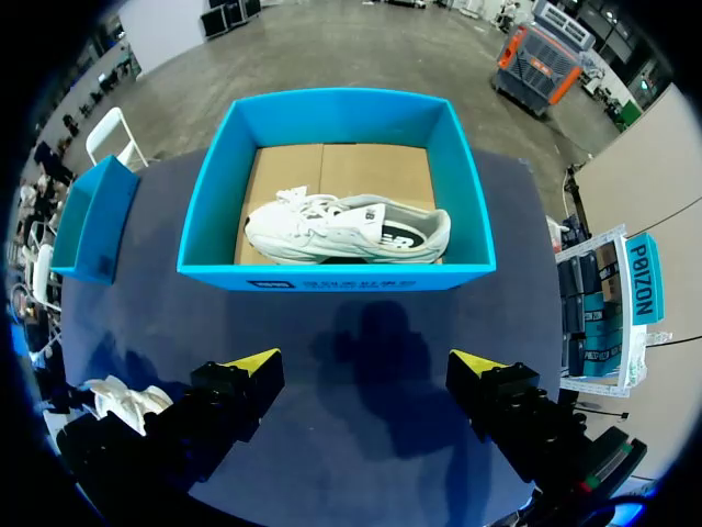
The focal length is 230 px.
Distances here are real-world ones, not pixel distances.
Q: distance between the spot at (382, 437) and the spot at (426, 167)? Answer in a sentence.
The Euclidean distance from the spot at (382, 437) to the spot at (426, 167) measures 49.8 centimetres.
What's the depth to the spot at (473, 209)? Answer in a sentence.
From where the picture was taken, the spot at (473, 209) is about 27.2 centimetres away.
The spot at (382, 437) is how far from the camera? Answer in a sentence.
By my estimate, the spot at (382, 437) is 30.6 centimetres from the camera.
From where this photo was taken, how far away is the spot at (550, 226)? Tell me briefly.
The spot at (550, 226) is at a depth of 109.9 centimetres.
